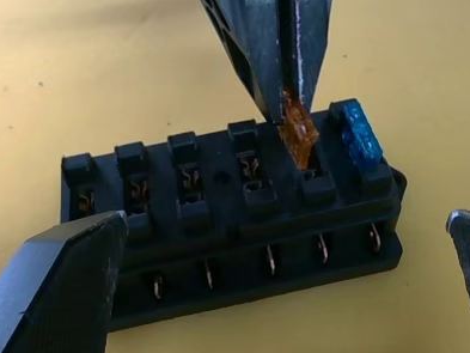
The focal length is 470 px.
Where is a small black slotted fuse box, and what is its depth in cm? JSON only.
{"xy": [232, 226], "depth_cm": 11.9}
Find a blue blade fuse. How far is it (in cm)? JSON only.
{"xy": [365, 148], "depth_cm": 11.9}
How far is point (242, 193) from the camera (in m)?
0.12
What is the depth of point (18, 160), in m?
0.17
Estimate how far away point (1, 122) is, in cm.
18.7
